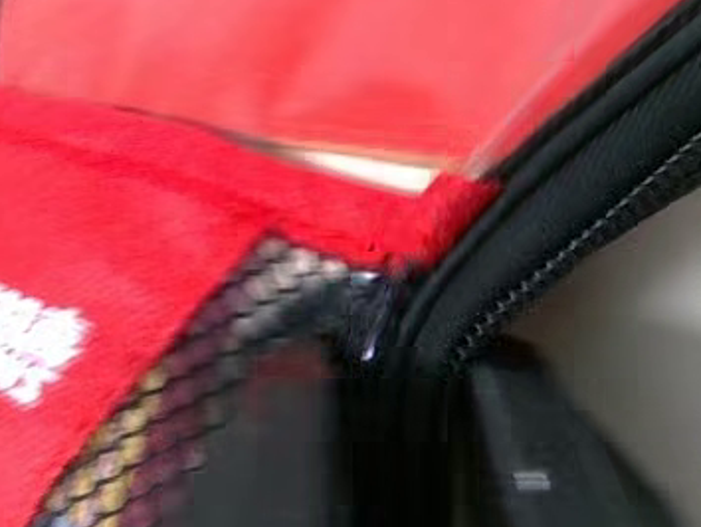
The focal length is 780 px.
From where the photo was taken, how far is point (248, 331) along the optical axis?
0.325 feet

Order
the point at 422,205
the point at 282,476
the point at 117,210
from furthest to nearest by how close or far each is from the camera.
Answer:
the point at 117,210 → the point at 422,205 → the point at 282,476

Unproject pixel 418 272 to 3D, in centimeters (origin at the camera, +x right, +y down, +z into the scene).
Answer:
(0.7, 0.1, 8.6)

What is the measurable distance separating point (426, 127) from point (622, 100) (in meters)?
0.03

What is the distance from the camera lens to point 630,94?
0.08m

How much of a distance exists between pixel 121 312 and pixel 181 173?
0.02m

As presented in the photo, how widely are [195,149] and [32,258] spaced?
3.1cm

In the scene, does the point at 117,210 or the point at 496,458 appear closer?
the point at 496,458

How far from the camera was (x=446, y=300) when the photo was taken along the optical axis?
0.08 m

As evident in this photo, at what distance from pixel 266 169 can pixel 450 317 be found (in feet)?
0.13

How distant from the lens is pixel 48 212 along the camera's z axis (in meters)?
0.12

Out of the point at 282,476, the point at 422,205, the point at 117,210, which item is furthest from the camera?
the point at 117,210

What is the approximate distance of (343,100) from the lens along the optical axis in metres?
0.11

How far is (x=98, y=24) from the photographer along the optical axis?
0.14m

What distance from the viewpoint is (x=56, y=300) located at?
11.5 cm

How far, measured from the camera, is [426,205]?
8.8cm

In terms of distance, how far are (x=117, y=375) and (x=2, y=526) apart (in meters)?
0.03

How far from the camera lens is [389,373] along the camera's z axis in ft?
0.27

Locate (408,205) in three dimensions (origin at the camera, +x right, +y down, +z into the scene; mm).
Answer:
(7, -7, 94)

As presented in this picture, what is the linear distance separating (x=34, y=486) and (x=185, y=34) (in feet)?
0.24

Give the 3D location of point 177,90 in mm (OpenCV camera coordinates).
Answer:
(-29, -28, 128)

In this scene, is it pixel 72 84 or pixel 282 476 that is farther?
pixel 72 84
